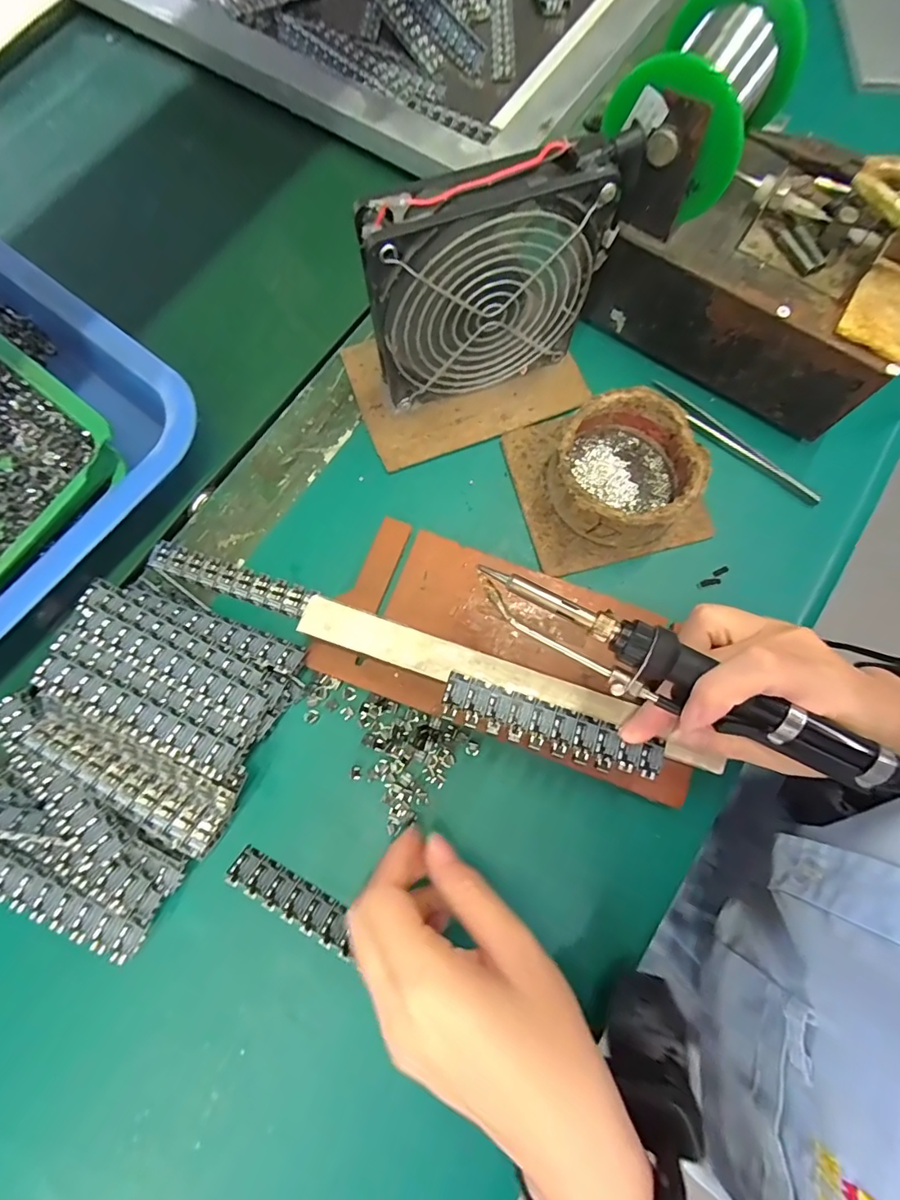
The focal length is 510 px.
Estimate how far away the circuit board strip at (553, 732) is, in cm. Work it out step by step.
Opposite edges: (444, 693), (663, 768)
Physical span parallel to the image plane ≈ 11.3 cm
Span in pixels = √((663 - 444)² + (768 - 693)²) = 231 px
Depth = focal length · physical span / span in pixels = 510 · 11.3 / 231 = 24.9 cm
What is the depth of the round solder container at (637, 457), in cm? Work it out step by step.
Opposite edges: (546, 470), (710, 470)
Physical span parallel to the image plane ≈ 9.7 cm
Span in pixels = 710 - 546 = 164 px
Depth = focal length · physical span / span in pixels = 510 · 9.7 / 164 = 30.2 cm
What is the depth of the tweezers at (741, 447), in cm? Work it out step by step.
Opposite edges: (651, 382), (816, 505)
Physical span parallel to the image plane ≈ 13.1 cm
Span in pixels = √((816 - 651)² + (505 - 382)²) = 206 px
Depth = focal length · physical span / span in pixels = 510 · 13.1 / 206 = 32.4 cm
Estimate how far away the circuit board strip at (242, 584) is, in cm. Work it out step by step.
Opposite edges: (152, 552), (307, 605)
Physical span parallel to the image plane ≈ 9.8 cm
Span in pixels = √((307 - 152)² + (605 - 552)²) = 164 px
Depth = focal length · physical span / span in pixels = 510 · 9.8 / 164 = 30.5 cm
